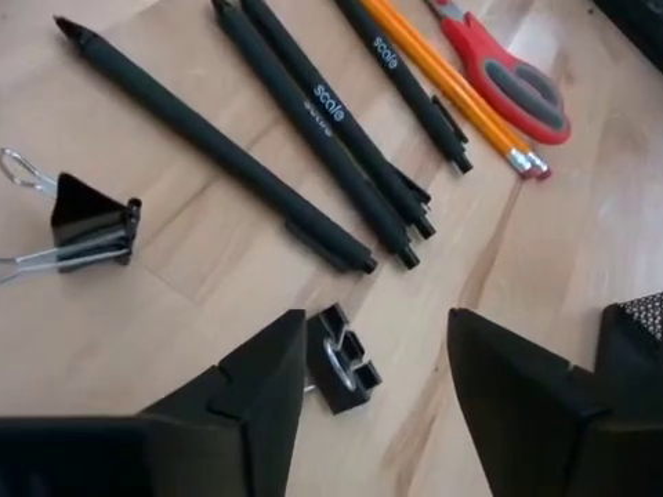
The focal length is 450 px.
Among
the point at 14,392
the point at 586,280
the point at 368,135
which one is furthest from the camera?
the point at 586,280

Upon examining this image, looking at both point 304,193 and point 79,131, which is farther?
point 304,193

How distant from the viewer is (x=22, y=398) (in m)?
0.113

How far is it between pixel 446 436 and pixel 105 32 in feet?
0.644

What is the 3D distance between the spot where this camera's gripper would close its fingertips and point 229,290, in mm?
60

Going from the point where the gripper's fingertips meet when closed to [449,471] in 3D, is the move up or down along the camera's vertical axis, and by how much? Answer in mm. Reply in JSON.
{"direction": "down", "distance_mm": 62}

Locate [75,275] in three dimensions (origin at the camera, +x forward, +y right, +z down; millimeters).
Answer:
(129, -74, 8)

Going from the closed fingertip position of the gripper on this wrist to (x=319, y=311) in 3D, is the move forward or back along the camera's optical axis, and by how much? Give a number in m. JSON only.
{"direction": "forward", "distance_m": 0.052}

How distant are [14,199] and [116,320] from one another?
4.6cm

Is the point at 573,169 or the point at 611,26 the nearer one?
the point at 573,169

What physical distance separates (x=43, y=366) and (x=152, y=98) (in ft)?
0.306

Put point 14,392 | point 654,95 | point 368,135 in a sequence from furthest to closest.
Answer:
point 654,95
point 368,135
point 14,392

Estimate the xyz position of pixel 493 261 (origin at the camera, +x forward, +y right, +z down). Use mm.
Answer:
(214, 78, 6)

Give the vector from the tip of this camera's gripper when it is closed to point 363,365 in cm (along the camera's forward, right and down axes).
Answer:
(4.3, 0.0, 2.1)

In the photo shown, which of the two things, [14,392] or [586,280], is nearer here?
[14,392]

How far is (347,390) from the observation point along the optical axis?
0.143m

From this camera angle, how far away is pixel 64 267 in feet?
0.419

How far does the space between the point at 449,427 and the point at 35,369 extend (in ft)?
0.451

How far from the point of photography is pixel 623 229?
28.1cm

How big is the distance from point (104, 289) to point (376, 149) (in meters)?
0.119

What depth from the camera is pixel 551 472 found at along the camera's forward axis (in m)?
0.063

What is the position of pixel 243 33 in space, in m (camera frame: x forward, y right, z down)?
(0.186, -0.037, -0.090)

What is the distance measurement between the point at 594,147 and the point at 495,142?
0.349ft

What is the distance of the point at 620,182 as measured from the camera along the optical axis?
0.993 ft

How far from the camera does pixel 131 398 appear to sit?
4.88 inches

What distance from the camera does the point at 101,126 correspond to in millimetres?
150

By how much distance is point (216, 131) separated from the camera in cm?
16.1
